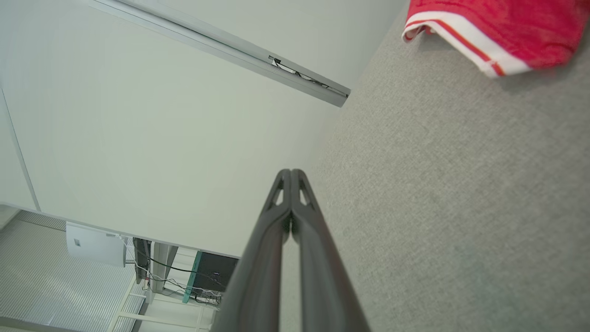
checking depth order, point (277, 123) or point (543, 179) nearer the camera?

Point (543, 179)

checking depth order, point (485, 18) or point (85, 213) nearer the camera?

Point (485, 18)

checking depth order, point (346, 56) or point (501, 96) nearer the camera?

Point (501, 96)

